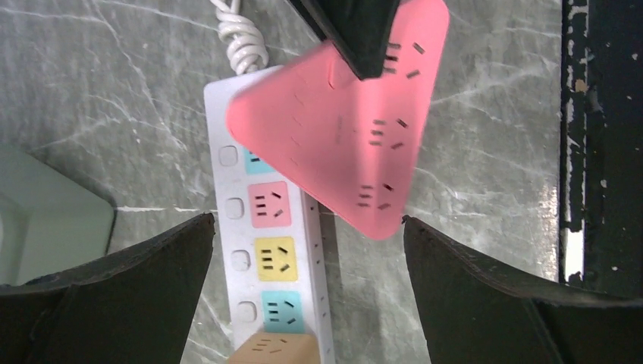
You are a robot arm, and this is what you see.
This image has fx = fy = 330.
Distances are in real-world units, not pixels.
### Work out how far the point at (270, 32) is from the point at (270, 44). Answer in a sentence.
From the point at (270, 32) to the point at (270, 44) it is 1.0 cm.

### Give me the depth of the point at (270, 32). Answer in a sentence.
Looking through the camera, the point at (270, 32) is about 27.6 cm away.

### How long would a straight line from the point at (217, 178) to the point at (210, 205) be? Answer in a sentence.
The direct distance between the point at (217, 178) and the point at (210, 205) works out to 5.1 cm.

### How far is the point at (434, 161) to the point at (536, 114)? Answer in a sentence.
The distance of the point at (434, 161) from the point at (536, 114) is about 7.2 cm.

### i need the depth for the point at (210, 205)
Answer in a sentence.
The distance between the lens and the point at (210, 205) is 30.5 cm.

